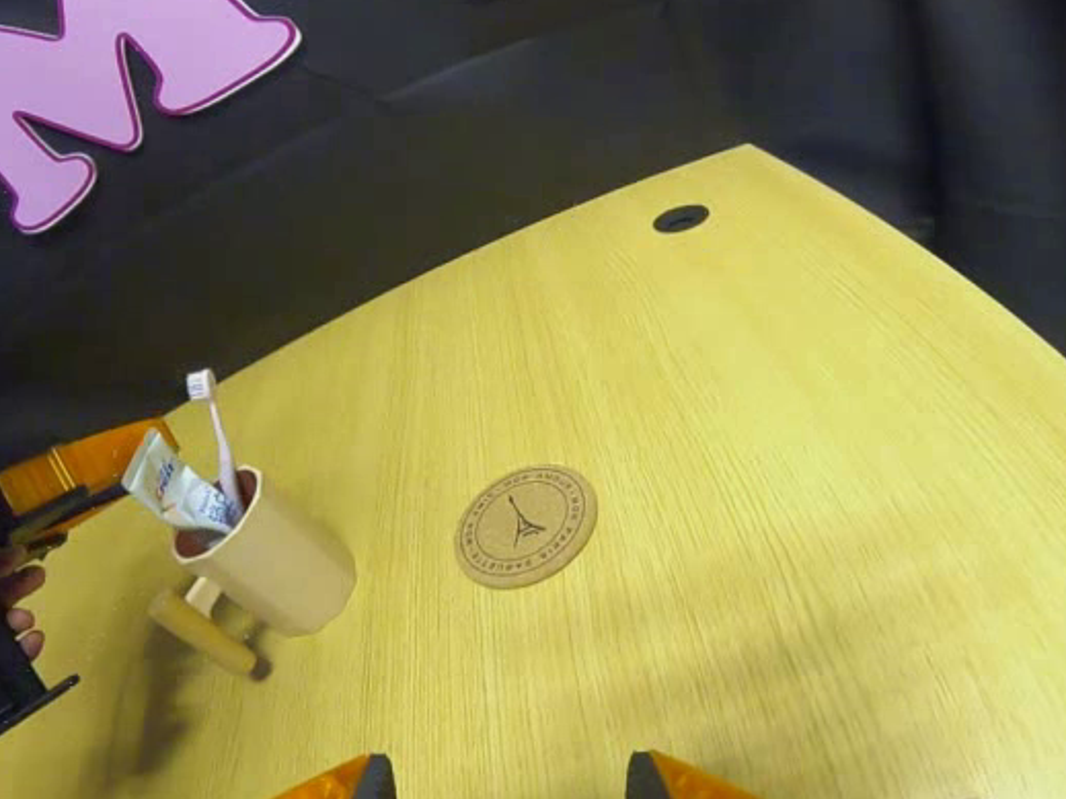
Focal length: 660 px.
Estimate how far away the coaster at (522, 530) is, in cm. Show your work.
Actual span ≈ 8.7 cm
Edges: (459, 560), (593, 492)
Apparent span = sqrt((593 - 459)^2 + (560 - 492)^2) = 150 px
Distance = focal length * actual span / apparent span = 660 * 8.7 / 150 = 38.3 cm
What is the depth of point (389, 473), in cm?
47.3
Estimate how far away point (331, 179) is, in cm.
59.7
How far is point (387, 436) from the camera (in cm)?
51.1
